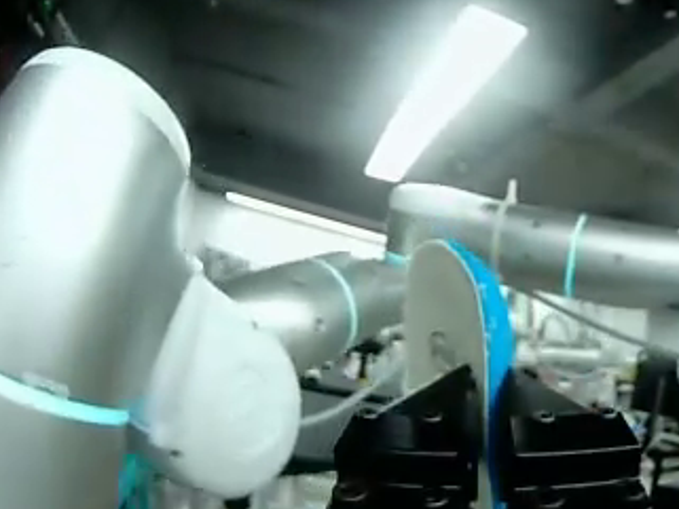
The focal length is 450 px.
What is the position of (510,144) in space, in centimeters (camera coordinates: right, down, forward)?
(127.1, -83.4, 312.1)

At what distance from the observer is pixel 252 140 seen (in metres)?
4.285

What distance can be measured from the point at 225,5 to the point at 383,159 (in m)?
1.555

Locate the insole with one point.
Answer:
[483, 391]

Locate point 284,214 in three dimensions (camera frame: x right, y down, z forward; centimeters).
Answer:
(-63.4, -43.8, 506.6)

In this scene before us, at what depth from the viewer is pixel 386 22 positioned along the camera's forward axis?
2327 mm

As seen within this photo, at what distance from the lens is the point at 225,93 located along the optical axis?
3.612 metres

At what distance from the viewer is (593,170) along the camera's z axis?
119.36 inches

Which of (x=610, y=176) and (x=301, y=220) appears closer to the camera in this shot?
(x=610, y=176)

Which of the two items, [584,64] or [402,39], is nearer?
[584,64]

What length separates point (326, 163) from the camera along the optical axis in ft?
14.323

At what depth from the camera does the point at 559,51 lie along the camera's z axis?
208.5cm

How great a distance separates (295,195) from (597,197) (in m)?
3.056

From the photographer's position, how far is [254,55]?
298.3 centimetres

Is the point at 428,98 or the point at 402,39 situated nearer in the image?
the point at 428,98

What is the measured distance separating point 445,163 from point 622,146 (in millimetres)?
1529

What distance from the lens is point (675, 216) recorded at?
3.283 metres

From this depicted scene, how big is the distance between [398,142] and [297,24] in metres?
1.014
